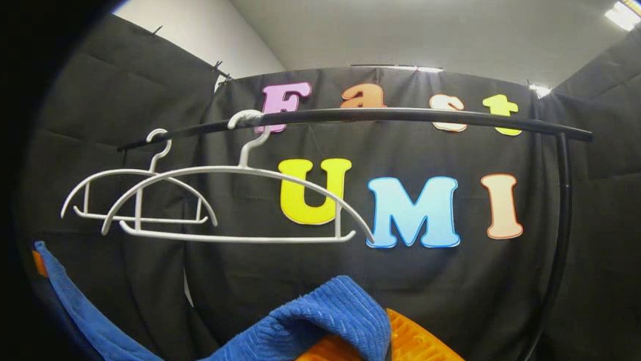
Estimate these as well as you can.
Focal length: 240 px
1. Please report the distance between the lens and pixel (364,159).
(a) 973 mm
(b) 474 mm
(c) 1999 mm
a
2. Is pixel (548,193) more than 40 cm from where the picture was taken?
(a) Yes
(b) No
a
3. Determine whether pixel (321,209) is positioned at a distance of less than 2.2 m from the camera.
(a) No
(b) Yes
b
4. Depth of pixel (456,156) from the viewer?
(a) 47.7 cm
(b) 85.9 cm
b
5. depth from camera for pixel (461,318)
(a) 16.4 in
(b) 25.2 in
b
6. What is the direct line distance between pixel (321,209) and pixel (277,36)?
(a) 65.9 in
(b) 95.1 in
b
